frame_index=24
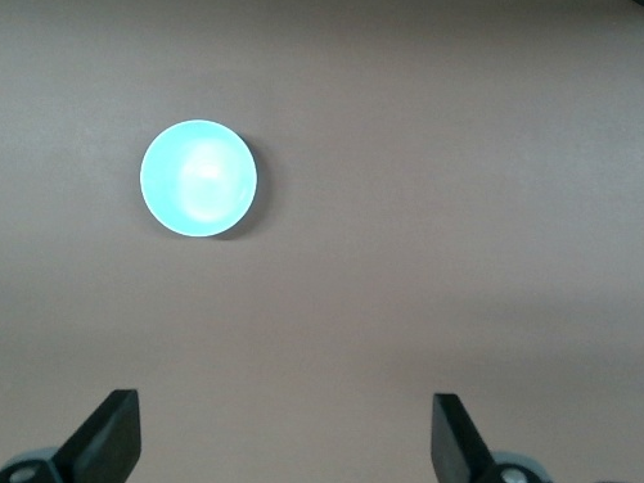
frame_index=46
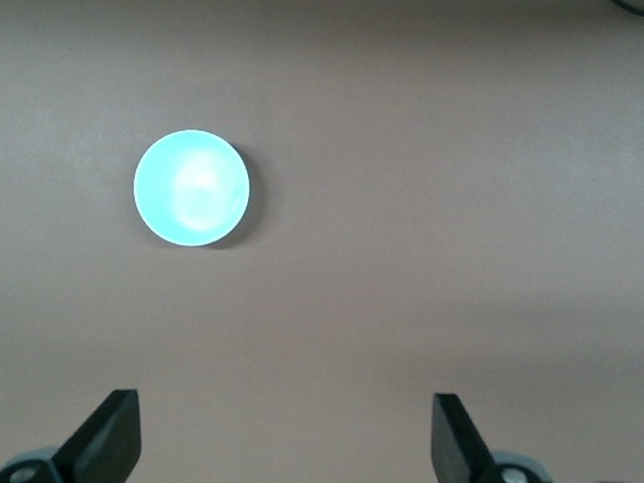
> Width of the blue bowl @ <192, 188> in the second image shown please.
That'd be about 12.0cm.
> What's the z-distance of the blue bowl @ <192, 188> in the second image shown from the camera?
55.2cm from the camera.
